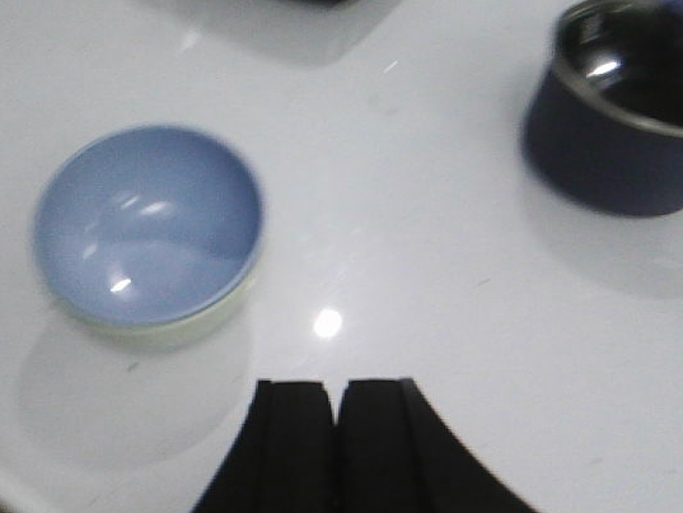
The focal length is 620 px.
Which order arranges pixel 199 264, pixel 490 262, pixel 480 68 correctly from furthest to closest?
pixel 480 68
pixel 490 262
pixel 199 264

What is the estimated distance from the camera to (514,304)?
0.443 m

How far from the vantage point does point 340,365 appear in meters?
0.401

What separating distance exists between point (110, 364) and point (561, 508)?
0.916 feet

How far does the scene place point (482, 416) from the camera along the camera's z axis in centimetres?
38.8

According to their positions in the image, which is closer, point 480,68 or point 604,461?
point 604,461

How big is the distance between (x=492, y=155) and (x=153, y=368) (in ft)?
1.073

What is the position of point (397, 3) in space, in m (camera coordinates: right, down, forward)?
(0.059, -0.270, 0.675)

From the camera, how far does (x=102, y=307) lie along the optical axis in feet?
1.257

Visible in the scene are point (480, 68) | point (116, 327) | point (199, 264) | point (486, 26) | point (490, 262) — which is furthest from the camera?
point (486, 26)

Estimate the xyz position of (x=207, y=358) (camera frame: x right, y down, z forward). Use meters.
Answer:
(-0.085, 0.065, 0.396)

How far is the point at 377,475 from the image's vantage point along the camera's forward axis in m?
0.089

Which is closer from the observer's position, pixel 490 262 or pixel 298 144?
pixel 490 262

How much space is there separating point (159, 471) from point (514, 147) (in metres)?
0.385

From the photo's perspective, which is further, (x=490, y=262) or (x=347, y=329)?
(x=490, y=262)

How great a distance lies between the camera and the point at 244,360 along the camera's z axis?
39.8cm

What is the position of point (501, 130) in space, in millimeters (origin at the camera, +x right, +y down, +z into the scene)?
(142, -111, 561)

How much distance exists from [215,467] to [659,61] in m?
0.418

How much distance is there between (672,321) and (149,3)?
0.552 meters

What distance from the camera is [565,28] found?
49.3cm

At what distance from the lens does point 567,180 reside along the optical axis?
500mm

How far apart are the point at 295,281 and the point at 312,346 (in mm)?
53

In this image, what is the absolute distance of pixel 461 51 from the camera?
633 millimetres
